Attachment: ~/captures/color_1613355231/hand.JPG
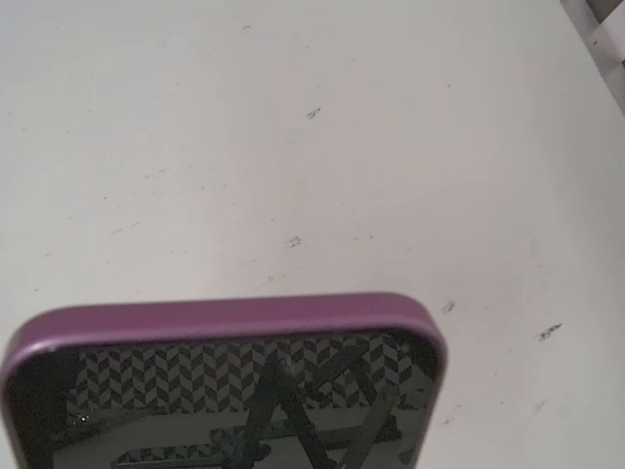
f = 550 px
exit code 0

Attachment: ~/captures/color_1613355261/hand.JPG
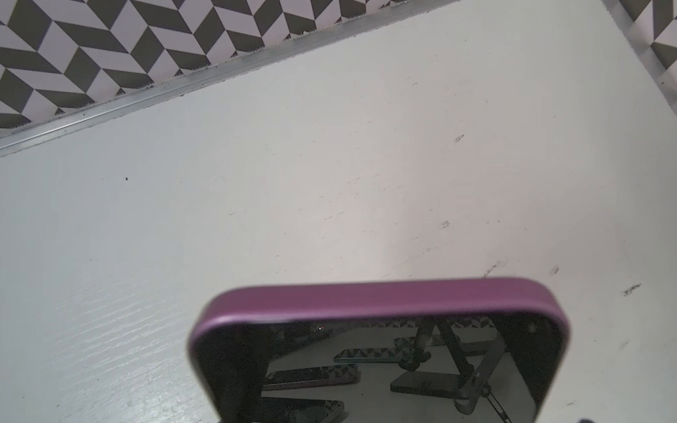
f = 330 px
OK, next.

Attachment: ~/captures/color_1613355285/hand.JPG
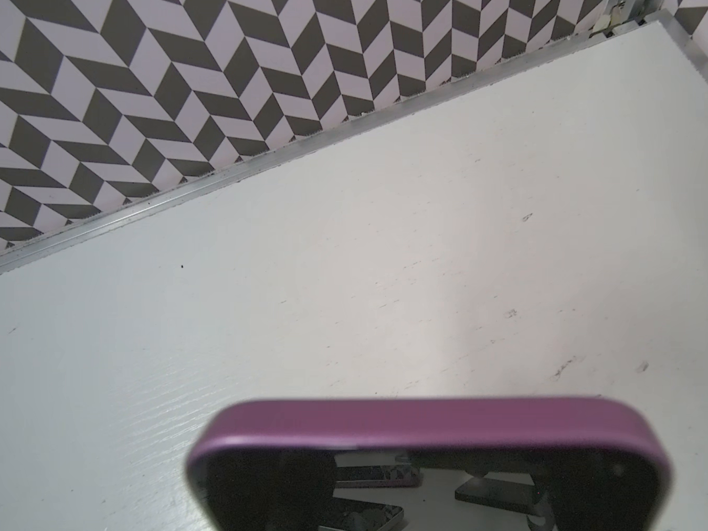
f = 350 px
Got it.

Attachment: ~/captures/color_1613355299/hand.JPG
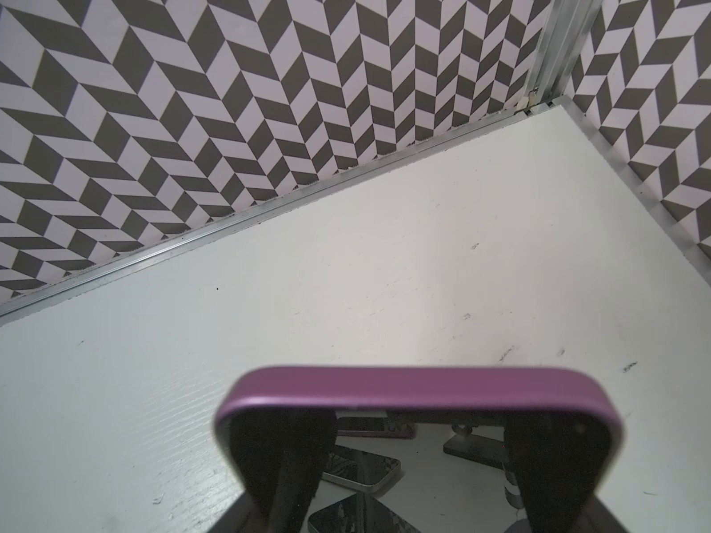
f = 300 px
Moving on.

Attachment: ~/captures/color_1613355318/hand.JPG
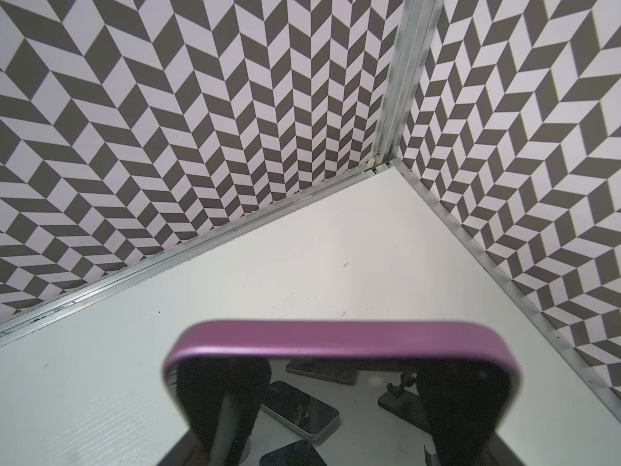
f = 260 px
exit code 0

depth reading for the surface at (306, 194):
44.5 cm.
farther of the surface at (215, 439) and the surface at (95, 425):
The surface at (95, 425).
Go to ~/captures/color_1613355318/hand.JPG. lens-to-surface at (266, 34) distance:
28.1 cm.
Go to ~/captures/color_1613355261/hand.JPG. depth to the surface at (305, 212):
23.9 cm.
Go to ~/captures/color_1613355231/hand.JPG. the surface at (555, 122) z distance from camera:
32.0 cm.
